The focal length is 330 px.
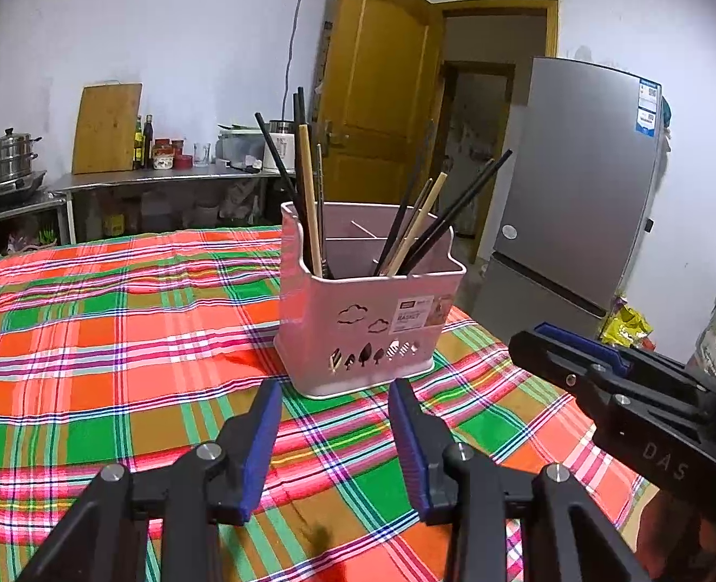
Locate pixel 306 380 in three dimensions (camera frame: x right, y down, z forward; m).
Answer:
(-0.042, 0.073, 0.262)

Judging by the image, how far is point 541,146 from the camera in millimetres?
925

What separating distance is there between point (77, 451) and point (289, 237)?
0.766 ft

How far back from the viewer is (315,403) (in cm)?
26.0

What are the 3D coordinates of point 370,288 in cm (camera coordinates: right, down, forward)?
(0.9, -0.2, 23.7)

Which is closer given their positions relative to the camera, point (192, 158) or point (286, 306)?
point (286, 306)

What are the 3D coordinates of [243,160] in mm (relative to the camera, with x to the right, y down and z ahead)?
(-537, -629, 1441)

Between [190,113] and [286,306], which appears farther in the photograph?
[190,113]

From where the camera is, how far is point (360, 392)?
0.281 m

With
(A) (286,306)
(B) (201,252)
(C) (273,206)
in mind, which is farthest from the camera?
(C) (273,206)

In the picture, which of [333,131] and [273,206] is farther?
[273,206]

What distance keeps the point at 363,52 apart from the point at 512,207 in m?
1.102

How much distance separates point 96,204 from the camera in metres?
1.099

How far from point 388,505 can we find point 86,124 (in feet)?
5.689

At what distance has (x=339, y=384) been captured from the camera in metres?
0.274

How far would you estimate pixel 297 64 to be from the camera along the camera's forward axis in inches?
60.92

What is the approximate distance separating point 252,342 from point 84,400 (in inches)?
6.84

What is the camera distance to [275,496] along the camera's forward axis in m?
0.176

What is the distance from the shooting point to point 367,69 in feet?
4.775

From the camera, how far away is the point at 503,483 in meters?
0.066

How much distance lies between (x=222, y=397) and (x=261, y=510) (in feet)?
0.346

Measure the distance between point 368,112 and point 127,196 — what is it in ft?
4.184

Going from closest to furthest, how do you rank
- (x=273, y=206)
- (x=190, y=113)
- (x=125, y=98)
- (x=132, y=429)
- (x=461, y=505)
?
(x=461, y=505)
(x=132, y=429)
(x=125, y=98)
(x=190, y=113)
(x=273, y=206)
